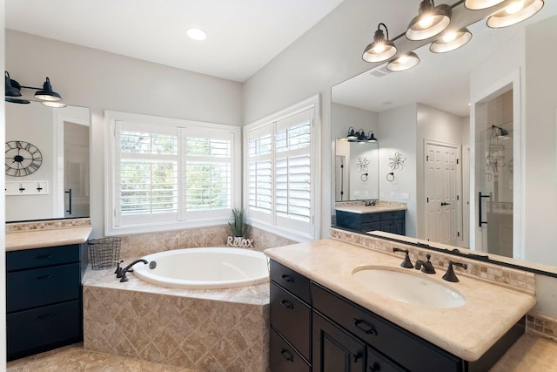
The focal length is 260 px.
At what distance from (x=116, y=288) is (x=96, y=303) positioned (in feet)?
0.73

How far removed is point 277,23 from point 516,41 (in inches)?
68.2

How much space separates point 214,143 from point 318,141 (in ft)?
5.42

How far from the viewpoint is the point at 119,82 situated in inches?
111

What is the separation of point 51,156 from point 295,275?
2.63 metres

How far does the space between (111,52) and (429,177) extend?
3.27 metres

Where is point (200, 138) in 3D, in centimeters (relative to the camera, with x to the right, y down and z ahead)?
(-100, -61, 329)

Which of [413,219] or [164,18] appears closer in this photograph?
[413,219]

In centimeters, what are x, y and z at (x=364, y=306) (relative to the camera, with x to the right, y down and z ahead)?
(35, 49, 105)

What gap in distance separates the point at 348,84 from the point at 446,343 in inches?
68.3

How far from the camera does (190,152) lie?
322 cm

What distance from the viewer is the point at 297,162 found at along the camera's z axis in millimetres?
2535

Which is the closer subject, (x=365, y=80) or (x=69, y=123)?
(x=365, y=80)

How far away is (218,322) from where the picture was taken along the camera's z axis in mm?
1880

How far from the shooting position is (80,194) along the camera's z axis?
265cm

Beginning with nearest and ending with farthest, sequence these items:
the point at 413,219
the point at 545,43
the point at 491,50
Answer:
the point at 545,43 → the point at 491,50 → the point at 413,219

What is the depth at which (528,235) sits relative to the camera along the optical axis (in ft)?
3.66

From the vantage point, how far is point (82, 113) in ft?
8.69

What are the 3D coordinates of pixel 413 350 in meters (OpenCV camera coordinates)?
(0.47, 0.57, 0.89)

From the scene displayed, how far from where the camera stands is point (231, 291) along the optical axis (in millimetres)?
2027

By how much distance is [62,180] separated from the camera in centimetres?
255

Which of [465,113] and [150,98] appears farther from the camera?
[150,98]

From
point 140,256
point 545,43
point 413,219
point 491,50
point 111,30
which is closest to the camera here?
point 545,43
